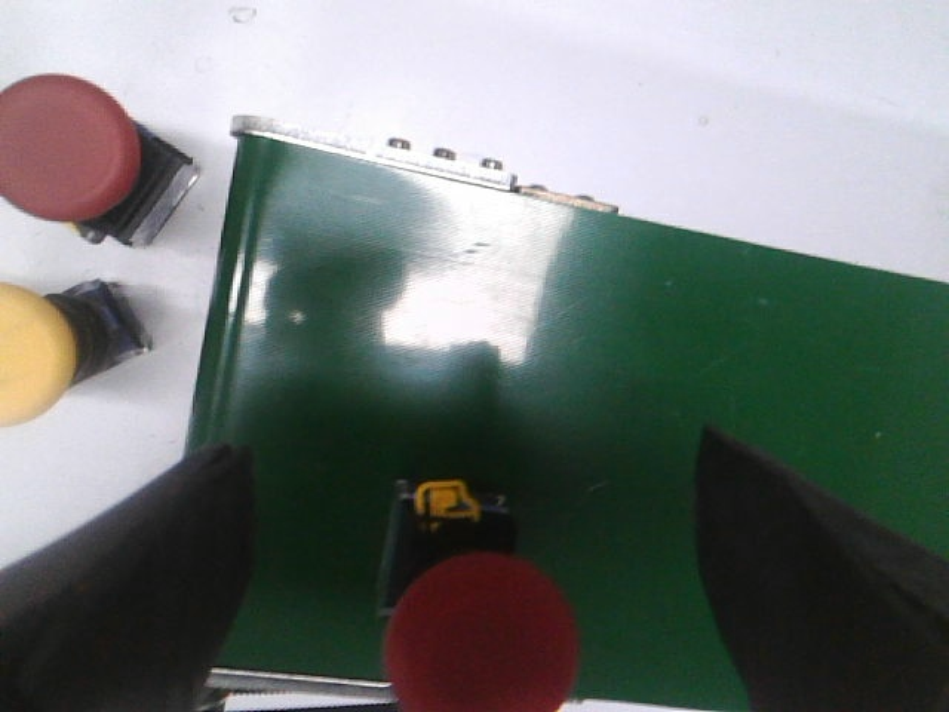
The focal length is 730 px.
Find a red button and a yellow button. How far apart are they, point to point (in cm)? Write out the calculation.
Red button: at (70, 152), depth ≈ 19.0 cm
Yellow button: at (37, 341), depth ≈ 19.1 cm
Offset across the image ≈ 5.0 cm
Depth offset = 19.1 - 19.0 = 0.1 cm
Straight-line distance = √(offset across the image² + depth offset²) = √(5.0² + 0.1²) = 5.0 cm
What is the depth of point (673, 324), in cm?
22.3
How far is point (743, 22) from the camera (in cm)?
29.8
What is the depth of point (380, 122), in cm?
27.3
